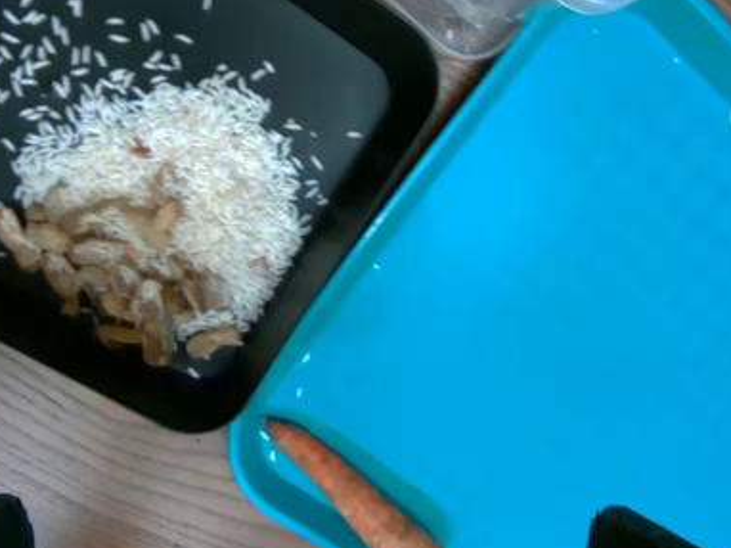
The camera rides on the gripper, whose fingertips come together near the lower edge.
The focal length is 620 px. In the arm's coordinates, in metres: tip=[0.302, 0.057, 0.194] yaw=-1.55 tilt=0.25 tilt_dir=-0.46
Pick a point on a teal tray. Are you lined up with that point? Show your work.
Teal tray: at (609, 328)
Spot straight below the gripper: (259, 285)
Gap right in the picture ≈ 0.176 m
Gap up in the picture ≈ -0.025 m
Picture right, in the arm's axes = (cos(yaw), sin(yaw)) = (cos(-1.55), sin(-1.55)) = (0.021, -1.000)
Picture up, in the arm's axes = (-sin(yaw), cos(yaw)) = (1.000, 0.021)
Move = gap right × picture right + gap up × picture up = 0.176 × (0.021, -1.000) + (-0.025) × (1.000, 0.021) = (-0.021, -0.177) m
Goal = tip + move = (0.302, 0.057) + (-0.021, -0.177) = (0.281, -0.120) m
Length of the move = √((-0.021)² + (-0.177)²) = 0.178 m
Lined up (within 0.02 m)? 0.178 ≥ 0.02, so no
